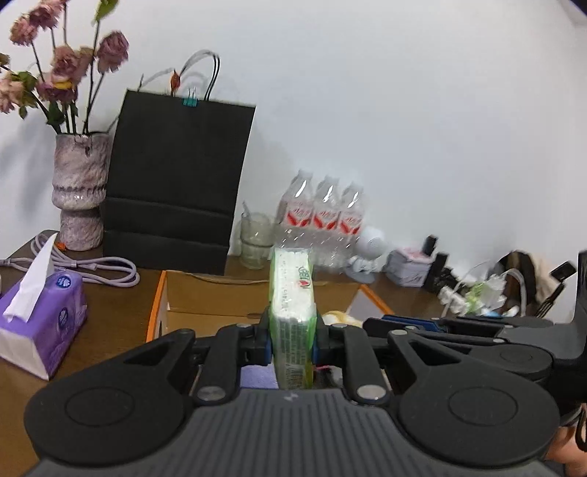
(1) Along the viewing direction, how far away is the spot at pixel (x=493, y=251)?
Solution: 32.6 inches
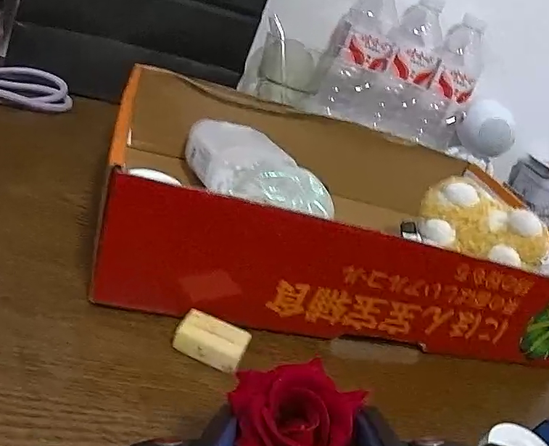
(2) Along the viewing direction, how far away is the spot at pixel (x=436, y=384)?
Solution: 11.0 inches
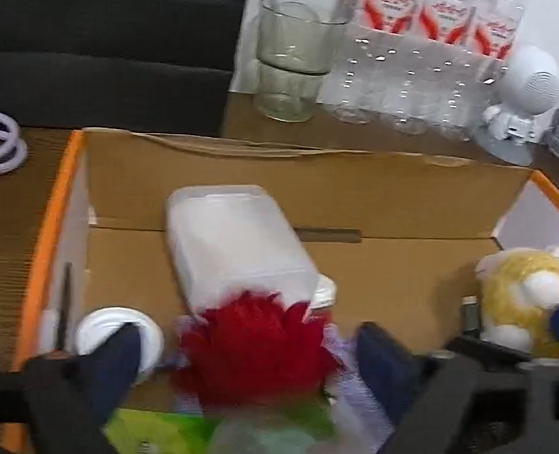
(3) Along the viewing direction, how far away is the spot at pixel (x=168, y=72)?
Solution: 14.8 inches
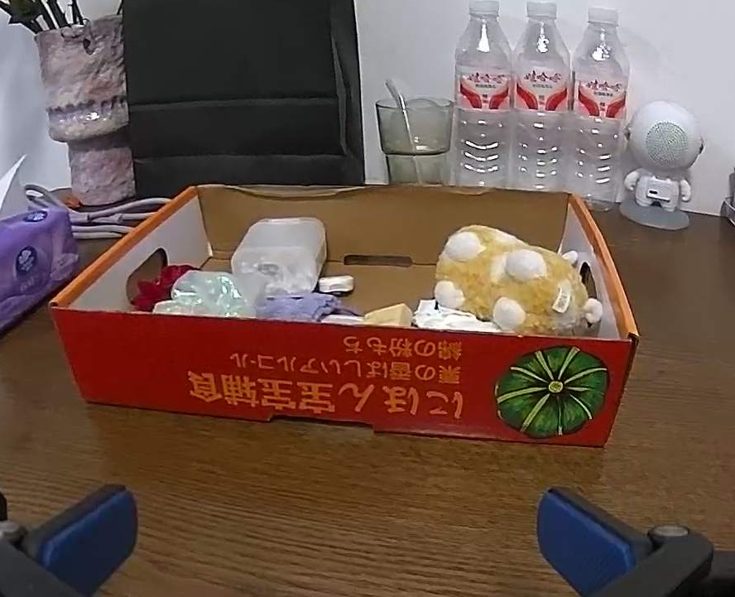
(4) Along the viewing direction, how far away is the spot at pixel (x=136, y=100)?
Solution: 24.8 inches
